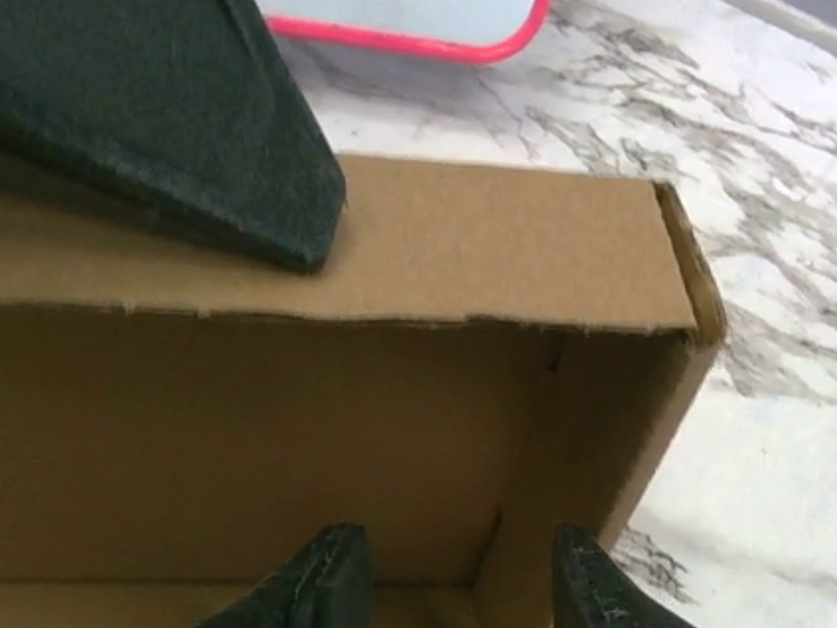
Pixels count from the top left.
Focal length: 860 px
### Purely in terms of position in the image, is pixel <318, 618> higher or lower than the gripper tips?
Lower.

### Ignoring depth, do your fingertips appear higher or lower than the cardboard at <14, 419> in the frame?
Lower.

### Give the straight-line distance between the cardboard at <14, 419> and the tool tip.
Approximately 0.082 meters.

